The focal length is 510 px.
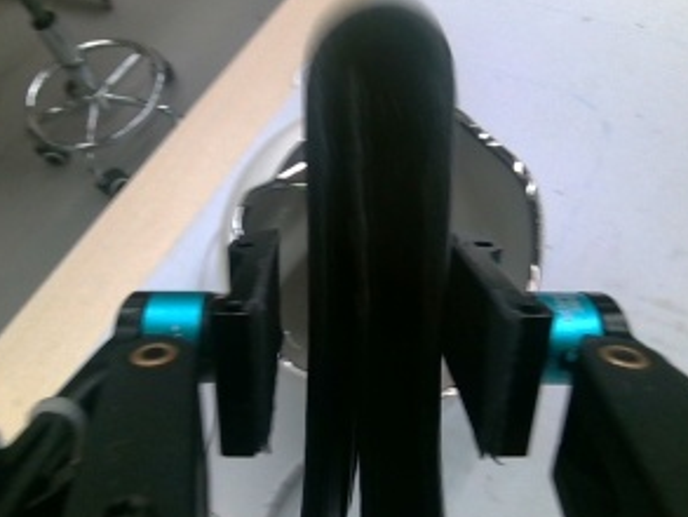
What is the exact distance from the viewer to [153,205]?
34.7cm

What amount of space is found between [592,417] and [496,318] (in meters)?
0.02

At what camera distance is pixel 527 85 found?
0.35m

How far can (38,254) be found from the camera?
1.10m

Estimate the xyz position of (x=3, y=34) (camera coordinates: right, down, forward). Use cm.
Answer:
(-100.3, -66.1, 144.5)

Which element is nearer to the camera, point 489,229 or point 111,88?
point 489,229

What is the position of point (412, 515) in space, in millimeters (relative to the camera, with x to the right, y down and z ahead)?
(13, 50, 98)

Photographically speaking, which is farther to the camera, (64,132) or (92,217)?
(64,132)

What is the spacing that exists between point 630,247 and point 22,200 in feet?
4.20

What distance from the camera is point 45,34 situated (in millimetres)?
949

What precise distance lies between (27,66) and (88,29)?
20.0 centimetres

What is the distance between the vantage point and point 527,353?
8.2 cm

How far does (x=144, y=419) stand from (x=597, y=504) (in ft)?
0.20

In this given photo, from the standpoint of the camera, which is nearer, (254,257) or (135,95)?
(254,257)

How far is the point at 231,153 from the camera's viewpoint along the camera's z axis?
357 mm

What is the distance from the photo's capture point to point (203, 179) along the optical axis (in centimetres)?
34.9

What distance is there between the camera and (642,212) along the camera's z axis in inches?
11.80
